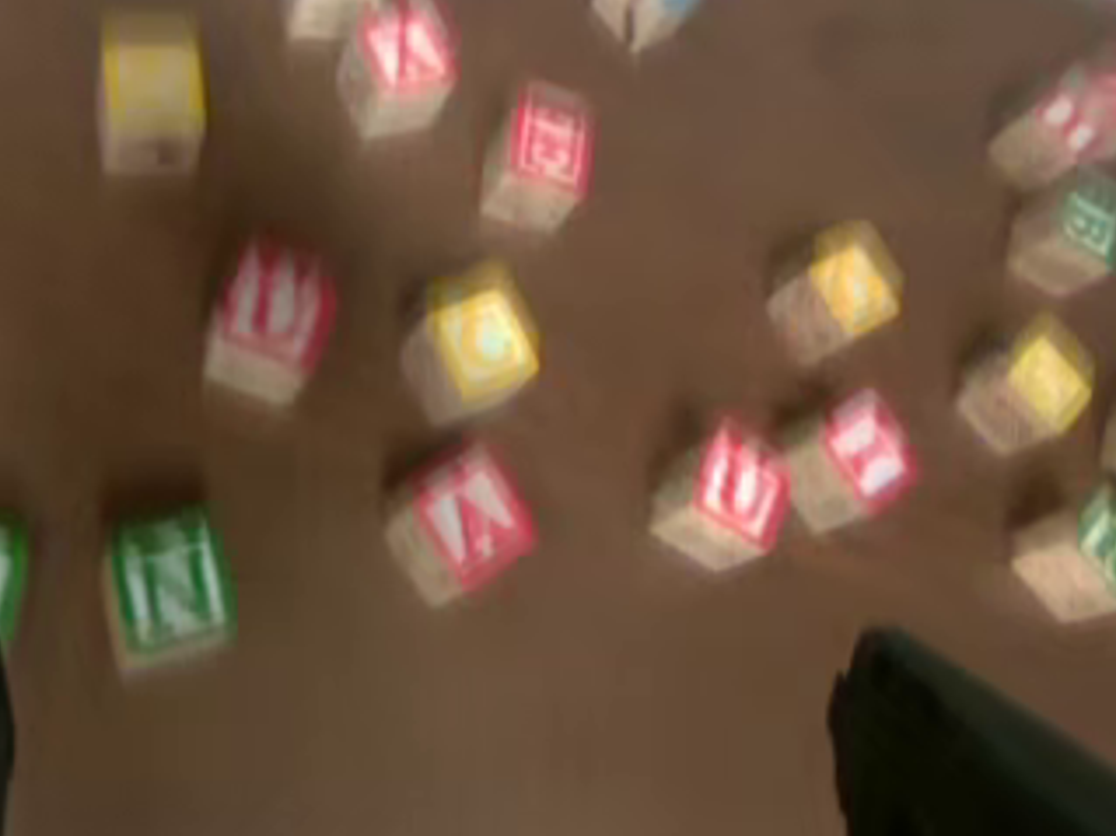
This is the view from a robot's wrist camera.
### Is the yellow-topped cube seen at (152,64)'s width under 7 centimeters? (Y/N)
Y

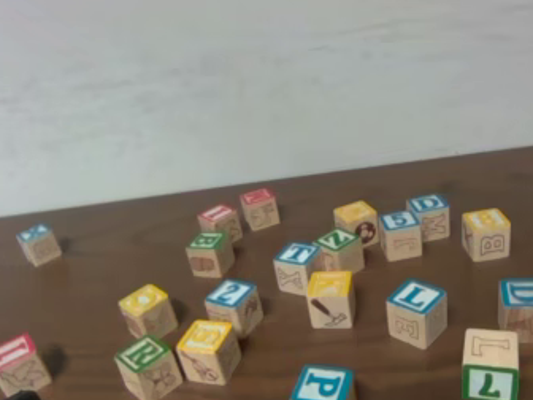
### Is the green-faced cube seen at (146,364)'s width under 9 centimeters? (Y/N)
Y

